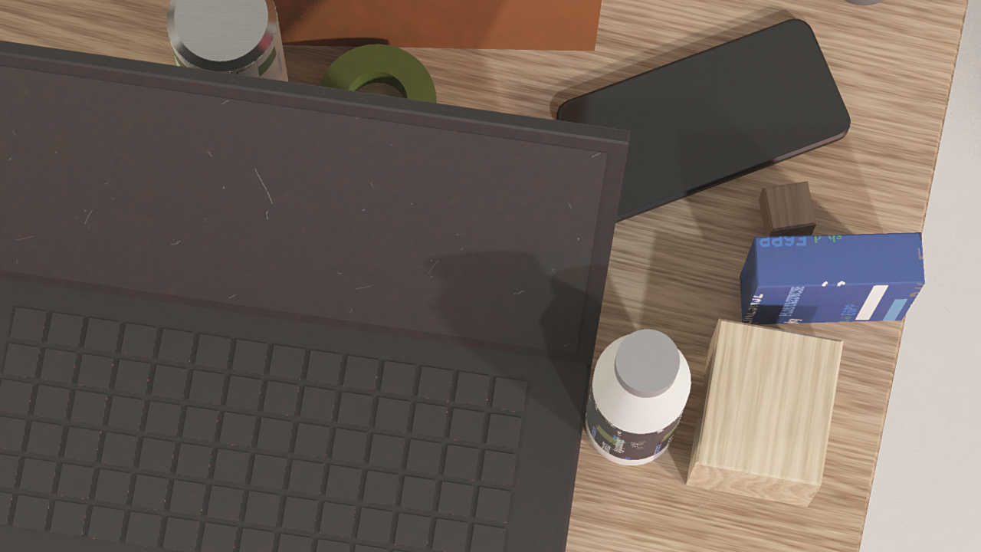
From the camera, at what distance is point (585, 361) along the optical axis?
1.529 meters

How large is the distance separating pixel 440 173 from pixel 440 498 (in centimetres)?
19.3

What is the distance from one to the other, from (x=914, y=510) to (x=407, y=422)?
86.4 cm

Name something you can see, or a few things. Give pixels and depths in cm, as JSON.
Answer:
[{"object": "block", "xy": [787, 210], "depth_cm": 154.0}, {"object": "phone", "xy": [717, 114], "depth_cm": 156.8}]

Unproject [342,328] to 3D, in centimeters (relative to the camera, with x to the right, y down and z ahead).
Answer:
(-7.5, 2.7, 153.3)

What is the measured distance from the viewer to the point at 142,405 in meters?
1.521

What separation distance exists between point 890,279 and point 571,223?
0.549ft

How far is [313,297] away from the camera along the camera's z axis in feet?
4.956

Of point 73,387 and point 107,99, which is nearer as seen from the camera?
point 107,99

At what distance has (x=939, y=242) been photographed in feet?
7.708

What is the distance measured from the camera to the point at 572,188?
1.397 metres

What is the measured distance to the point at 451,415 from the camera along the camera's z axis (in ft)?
4.997

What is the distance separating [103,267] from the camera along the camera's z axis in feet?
4.966

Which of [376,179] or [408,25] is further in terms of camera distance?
[408,25]

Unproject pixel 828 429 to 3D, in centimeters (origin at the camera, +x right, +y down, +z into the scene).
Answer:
(16.5, 7.5, 147.4)

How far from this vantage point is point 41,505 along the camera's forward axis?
150.8cm

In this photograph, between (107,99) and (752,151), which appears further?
(752,151)

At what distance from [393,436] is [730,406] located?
173 millimetres
